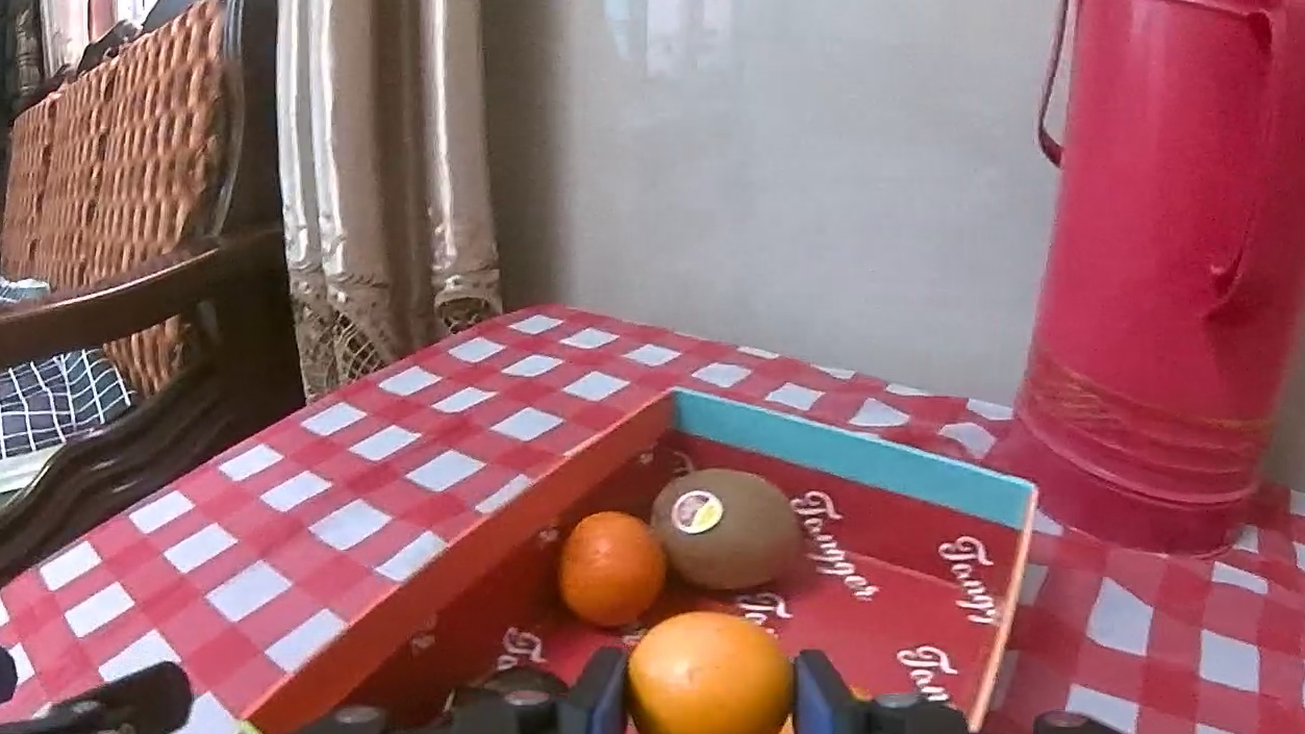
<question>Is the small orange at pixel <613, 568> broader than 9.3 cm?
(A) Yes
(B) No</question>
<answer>B</answer>
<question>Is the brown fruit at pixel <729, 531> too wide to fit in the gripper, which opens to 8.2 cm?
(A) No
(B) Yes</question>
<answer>A</answer>
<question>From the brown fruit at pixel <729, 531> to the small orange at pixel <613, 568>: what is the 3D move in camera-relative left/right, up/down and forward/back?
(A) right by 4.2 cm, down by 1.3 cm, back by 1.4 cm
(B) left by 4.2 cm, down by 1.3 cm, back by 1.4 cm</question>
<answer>B</answer>
